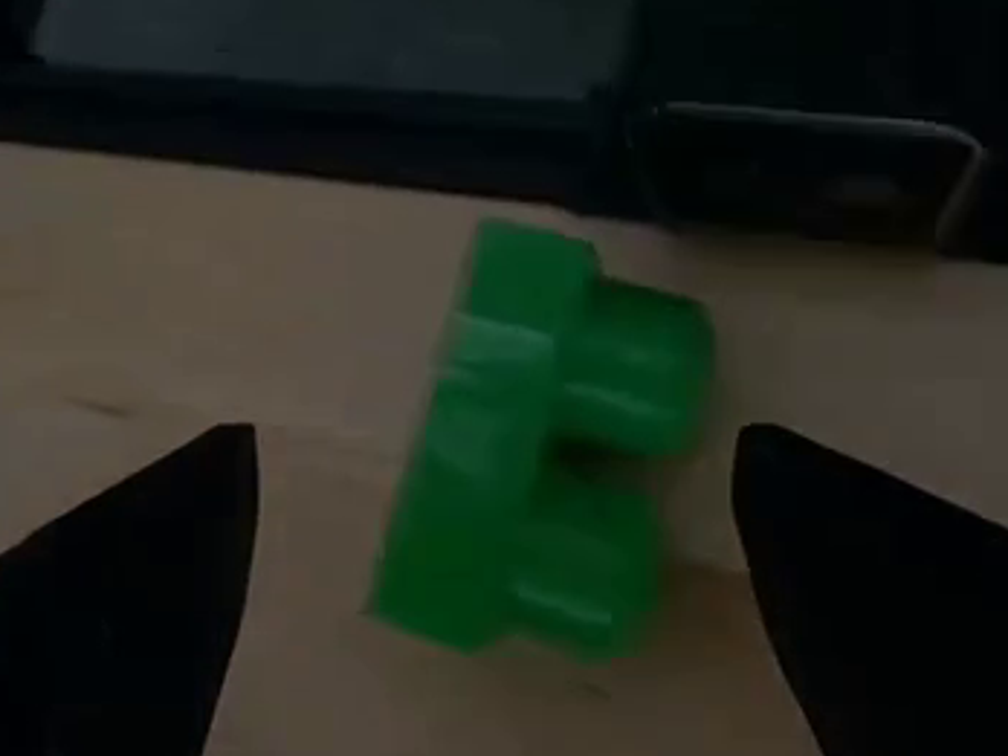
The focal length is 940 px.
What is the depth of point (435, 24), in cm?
107.2
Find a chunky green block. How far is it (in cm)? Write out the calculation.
Position in the image: (525, 543)
Endpoints: (501, 636), (607, 278)
Size in pixels = √((607 - 501)² + (636 - 278)²) = 373 px
Actual size ≈ 5.7 cm
Depth = focal length × actual size / size in pixels = 940 × 5.7 / 373 = 14.4 cm
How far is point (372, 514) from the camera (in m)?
0.178
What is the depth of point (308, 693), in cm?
17.6
